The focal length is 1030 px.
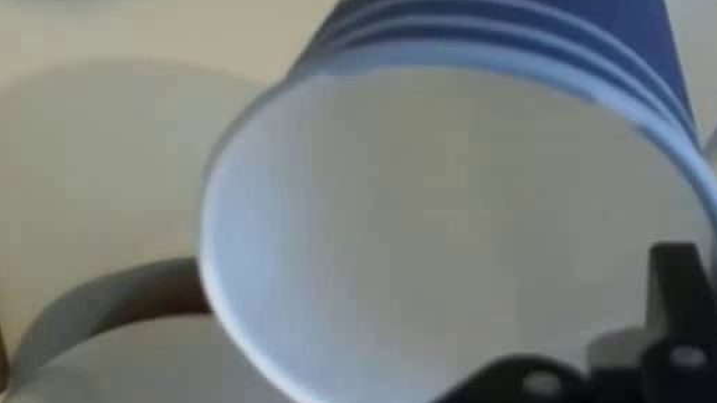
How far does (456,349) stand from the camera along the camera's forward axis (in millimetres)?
180

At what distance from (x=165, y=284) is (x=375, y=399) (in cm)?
19.4

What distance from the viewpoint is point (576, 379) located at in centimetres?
11.8

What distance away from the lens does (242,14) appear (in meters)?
0.29

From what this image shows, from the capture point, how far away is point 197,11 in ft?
0.97

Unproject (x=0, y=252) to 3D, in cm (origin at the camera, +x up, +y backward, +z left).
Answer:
(-1.8, -37.9, 11.9)

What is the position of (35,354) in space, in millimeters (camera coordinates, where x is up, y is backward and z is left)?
(-56, -404, 116)

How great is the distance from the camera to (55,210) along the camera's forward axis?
0.36m

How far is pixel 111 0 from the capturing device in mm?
305

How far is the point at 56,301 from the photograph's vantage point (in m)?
0.38

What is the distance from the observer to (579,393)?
116 mm

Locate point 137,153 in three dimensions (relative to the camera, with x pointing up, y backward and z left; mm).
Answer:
(15, -333, 66)

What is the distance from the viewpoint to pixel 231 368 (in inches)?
11.68

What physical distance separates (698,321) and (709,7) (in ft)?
0.45
